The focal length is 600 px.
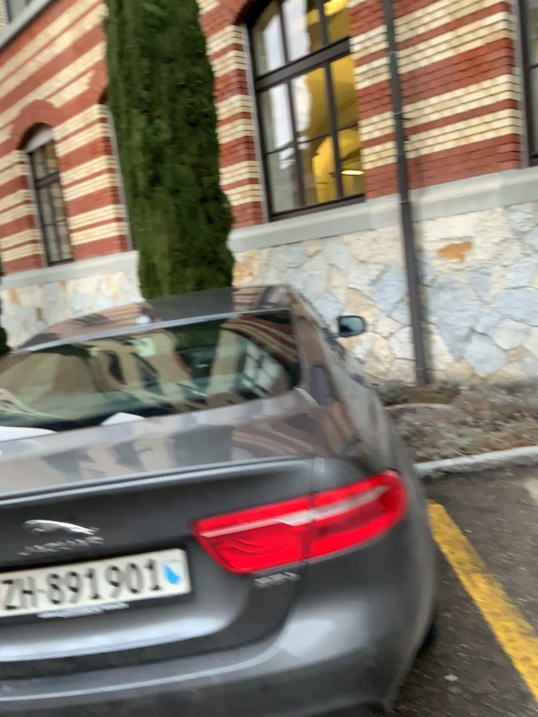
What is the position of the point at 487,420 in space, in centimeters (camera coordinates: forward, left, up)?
(412, -152, -48)

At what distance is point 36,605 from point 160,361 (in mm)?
891

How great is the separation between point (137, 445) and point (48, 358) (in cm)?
93

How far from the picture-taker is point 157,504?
1326 mm

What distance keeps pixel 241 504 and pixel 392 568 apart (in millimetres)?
487

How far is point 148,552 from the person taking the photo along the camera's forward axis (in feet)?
4.52

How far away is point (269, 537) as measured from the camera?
137 centimetres

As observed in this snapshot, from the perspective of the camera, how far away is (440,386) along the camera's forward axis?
15.4 ft

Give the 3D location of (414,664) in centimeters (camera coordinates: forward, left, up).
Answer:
(210, -52, -110)

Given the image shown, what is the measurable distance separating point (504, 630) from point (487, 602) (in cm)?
19

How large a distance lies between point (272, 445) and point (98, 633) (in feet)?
1.93

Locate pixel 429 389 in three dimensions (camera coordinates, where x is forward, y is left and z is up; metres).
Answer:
(4.66, -1.26, -0.30)

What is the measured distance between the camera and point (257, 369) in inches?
79.6

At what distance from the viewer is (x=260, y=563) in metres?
1.35

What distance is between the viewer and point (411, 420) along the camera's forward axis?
13.7 feet

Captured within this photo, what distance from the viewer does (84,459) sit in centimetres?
139

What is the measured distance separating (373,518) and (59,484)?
0.73 metres

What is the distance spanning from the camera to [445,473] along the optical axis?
3.67 metres
